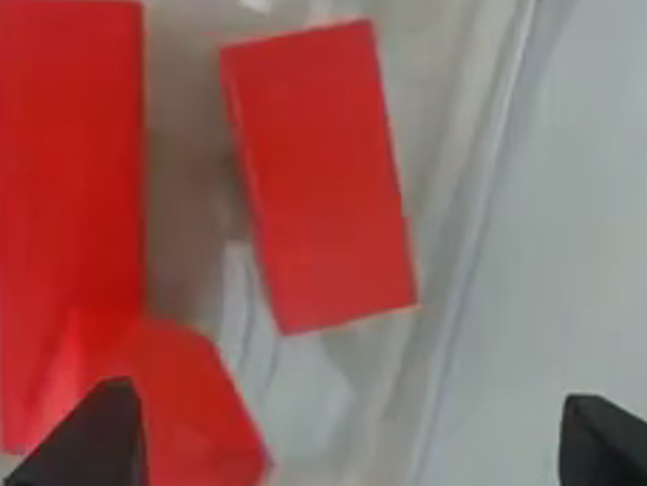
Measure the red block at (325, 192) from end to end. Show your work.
Actual size ≈ 5.9 cm
Edges: (294, 36), (351, 321)
Apparent size = √((351 - 294)² + (321 - 36)²) = 291 px
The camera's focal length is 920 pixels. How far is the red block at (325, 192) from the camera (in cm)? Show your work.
Depth = focal length × actual size / apparent size = 920 × 5.9 / 291 = 18.7 cm
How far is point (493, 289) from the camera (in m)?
0.22
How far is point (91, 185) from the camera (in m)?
0.17
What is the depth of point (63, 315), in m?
0.18
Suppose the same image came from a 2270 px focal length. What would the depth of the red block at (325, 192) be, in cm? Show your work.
Depth = focal length × actual size / apparent size = 2270 × 5.9 / 291 = 46.0 cm
